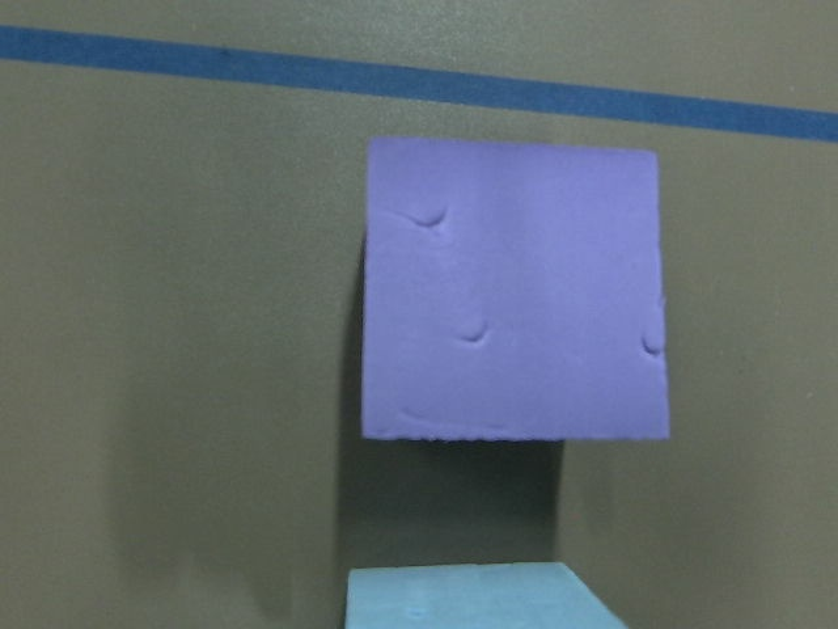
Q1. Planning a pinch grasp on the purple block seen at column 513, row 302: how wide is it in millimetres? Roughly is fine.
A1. 61

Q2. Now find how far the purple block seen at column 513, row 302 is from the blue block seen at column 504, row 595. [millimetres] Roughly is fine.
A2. 79

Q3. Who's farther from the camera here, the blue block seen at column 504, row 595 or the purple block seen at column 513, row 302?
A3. blue block

